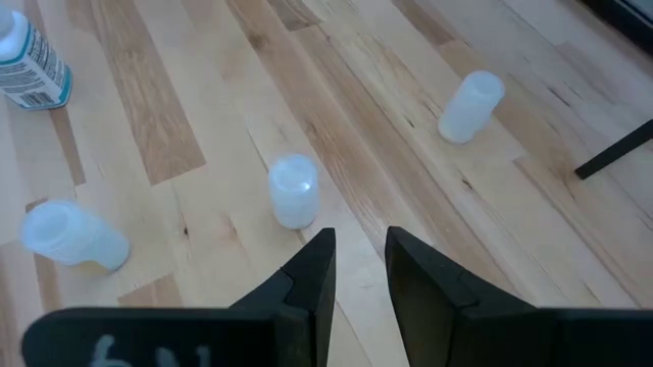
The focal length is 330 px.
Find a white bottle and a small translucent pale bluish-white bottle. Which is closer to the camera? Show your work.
White bottle: at (35, 72), depth ~ 26.0 cm
Small translucent pale bluish-white bottle: at (66, 234), depth ~ 18.7 cm
Compare the depths: 18.7 < 26.0
Closer: small translucent pale bluish-white bottle
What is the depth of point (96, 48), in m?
0.331
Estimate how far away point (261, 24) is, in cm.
36.1
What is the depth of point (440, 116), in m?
0.320
